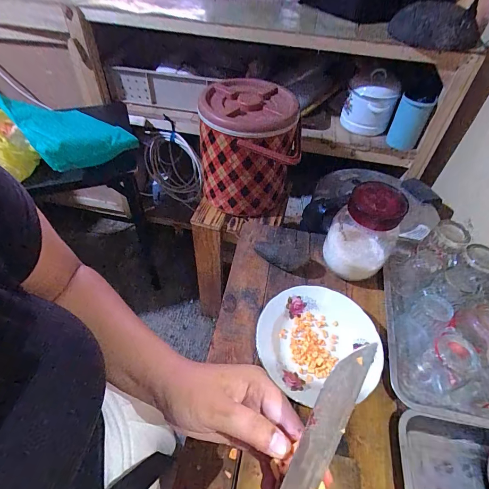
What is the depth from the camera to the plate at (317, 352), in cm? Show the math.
Edges: (255, 346), (382, 346)
True size across the view ≈ 23.4 cm
Size in pixels = 382 - 255 = 127 px
Focal length ≈ 320 px
Distance from the camera = focal length * true size / size in pixels = 320 * 23.4 / 127 = 59.0 cm
